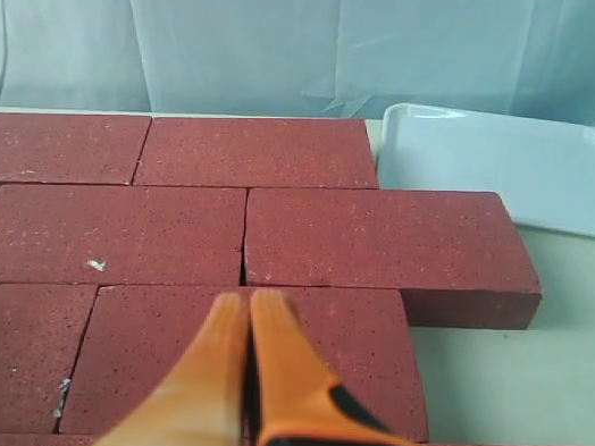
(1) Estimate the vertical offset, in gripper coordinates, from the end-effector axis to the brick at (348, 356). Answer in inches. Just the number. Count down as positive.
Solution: 7.1
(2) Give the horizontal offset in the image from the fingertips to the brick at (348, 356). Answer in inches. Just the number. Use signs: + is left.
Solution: -2.7
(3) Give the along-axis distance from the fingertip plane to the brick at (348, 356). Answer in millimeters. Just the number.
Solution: 227
